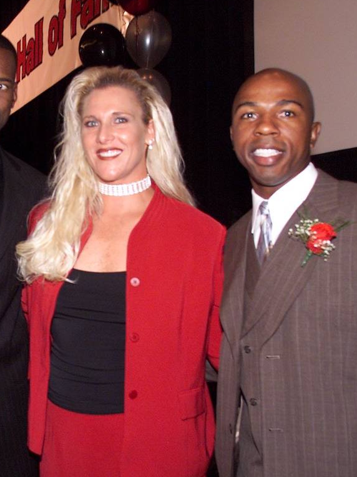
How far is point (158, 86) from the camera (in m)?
3.34
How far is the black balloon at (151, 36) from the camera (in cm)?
349.6
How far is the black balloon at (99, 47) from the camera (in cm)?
386.5
